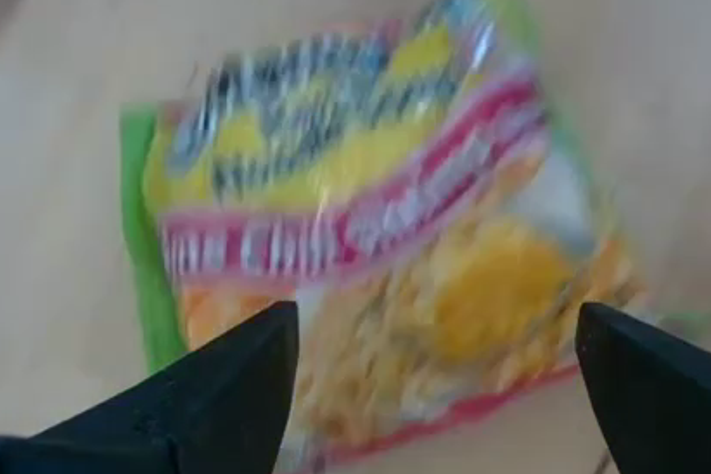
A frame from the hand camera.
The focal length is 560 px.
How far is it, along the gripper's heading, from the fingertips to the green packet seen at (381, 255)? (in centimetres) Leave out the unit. 3.3
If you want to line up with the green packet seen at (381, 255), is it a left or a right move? left
